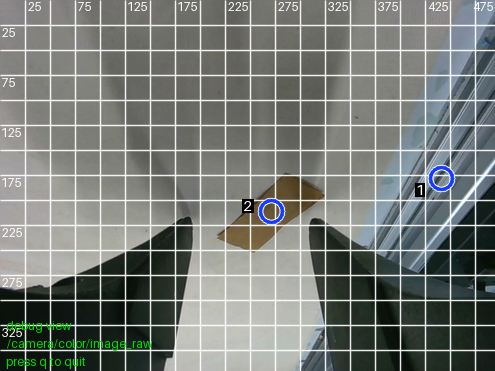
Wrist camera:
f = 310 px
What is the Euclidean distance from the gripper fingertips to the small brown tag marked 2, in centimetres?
The gap between the jaw tips and the small brown tag marked 2 is about 1.3cm.

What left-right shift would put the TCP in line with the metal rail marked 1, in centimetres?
The left/right gap between the gripper fingers and the metal rail marked 1 measures 10.0cm right.

